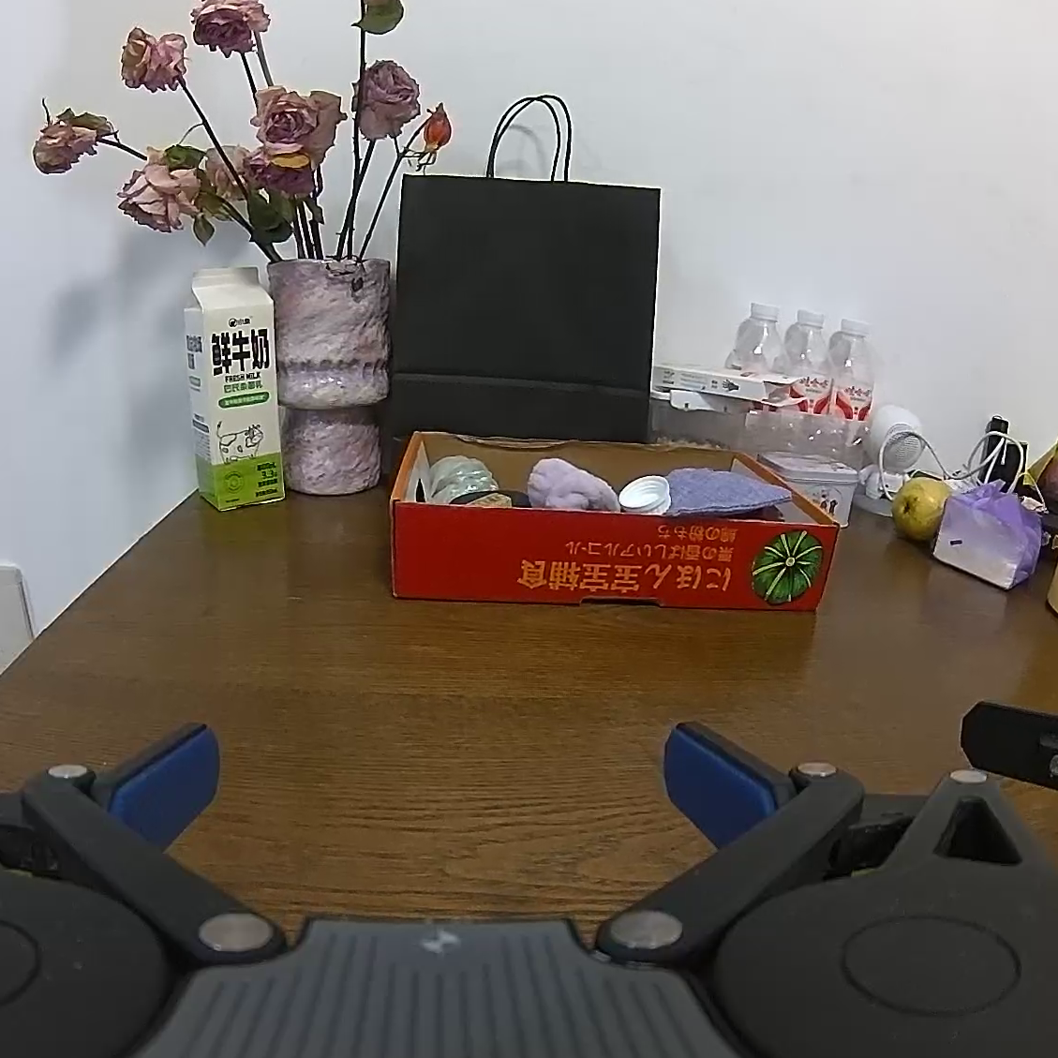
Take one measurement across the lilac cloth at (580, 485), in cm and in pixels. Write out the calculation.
Real size ≈ 6.3 cm
Edge pixels: (527, 482), (612, 487)
Apparent size = sqrt((612 - 527)^2 + (487 - 482)^2) = 85 px
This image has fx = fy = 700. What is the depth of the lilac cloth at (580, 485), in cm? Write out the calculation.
Depth = focal length * real size / apparent size = 700 * 6.3 / 85 = 51.9 cm
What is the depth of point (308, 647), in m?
0.424
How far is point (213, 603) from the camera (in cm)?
47.3
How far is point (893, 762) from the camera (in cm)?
31.0
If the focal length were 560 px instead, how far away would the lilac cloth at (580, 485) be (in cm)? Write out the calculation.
Depth = focal length * real size / apparent size = 560 * 6.3 / 85 = 41.5 cm
